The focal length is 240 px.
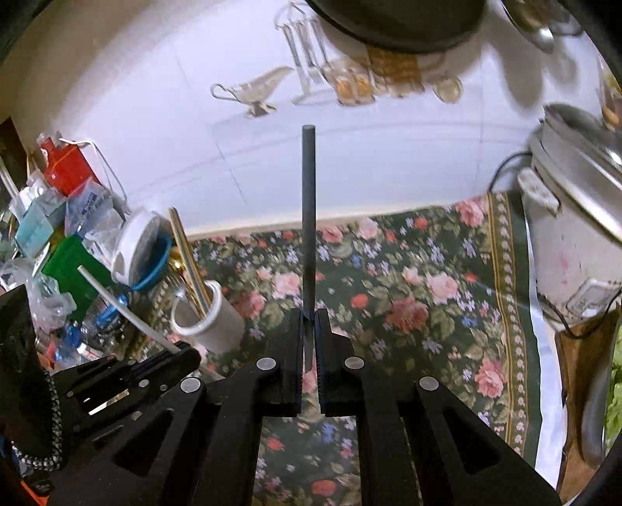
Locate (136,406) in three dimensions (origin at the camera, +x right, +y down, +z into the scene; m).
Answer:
(-0.087, 0.077, 0.083)

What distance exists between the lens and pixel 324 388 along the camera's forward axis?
7.1 centimetres

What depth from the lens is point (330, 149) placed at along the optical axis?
35.4 centimetres

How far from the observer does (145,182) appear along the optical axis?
45.9 cm

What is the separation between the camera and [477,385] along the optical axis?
0.22m

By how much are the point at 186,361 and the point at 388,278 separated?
318 millimetres

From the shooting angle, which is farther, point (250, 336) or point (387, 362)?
point (250, 336)

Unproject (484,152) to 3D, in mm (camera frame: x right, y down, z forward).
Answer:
(298, -173, 285)

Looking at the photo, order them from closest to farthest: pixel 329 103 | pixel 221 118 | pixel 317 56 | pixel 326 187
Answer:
1. pixel 317 56
2. pixel 329 103
3. pixel 221 118
4. pixel 326 187

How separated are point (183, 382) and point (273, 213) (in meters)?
0.44

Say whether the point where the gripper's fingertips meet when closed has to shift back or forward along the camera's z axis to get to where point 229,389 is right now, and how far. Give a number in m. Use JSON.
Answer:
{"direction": "back", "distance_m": 0.065}

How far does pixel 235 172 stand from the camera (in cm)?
41.6

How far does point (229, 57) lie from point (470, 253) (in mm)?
469

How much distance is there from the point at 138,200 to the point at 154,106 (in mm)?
284

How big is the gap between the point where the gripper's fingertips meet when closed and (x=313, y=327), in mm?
13

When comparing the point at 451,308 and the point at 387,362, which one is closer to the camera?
the point at 387,362

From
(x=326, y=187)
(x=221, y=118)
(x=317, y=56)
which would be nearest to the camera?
(x=317, y=56)

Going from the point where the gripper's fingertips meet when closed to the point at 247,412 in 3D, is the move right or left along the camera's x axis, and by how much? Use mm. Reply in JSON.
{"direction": "left", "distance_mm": 17}

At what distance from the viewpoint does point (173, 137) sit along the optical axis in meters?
0.37

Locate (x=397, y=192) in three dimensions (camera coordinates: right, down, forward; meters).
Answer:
(0.165, -0.113, 0.390)

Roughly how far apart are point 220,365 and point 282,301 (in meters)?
0.15

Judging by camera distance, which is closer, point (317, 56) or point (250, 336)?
point (317, 56)

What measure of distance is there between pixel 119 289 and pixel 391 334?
0.60 metres

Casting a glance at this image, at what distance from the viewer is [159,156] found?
401 millimetres

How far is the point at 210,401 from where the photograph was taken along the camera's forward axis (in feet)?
0.20

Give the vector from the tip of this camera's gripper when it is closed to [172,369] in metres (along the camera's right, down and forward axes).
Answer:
(-0.090, 0.039, 0.002)

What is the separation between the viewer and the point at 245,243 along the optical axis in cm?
52.5
